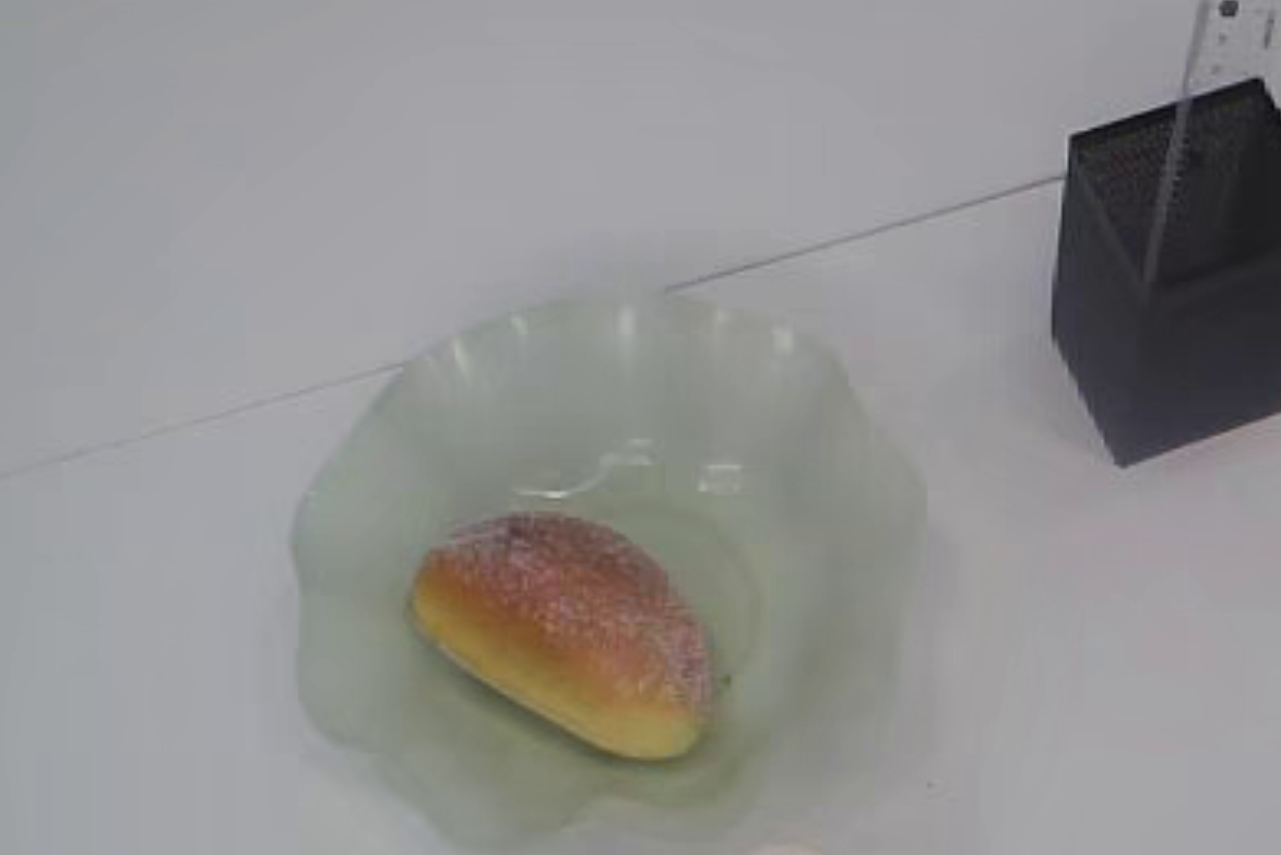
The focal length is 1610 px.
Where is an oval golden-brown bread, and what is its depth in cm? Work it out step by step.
Pixel: (542, 604)
Endpoints: (442, 548), (714, 700)
Apparent size = sqrt((714 - 442)**2 + (700 - 548)**2) = 312 px
Real size ~ 10.6 cm
Depth = focal length * real size / apparent size = 1610 * 10.6 / 312 = 54.7 cm
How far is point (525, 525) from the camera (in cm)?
55.4
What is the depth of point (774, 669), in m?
0.589
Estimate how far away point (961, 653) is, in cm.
59.2
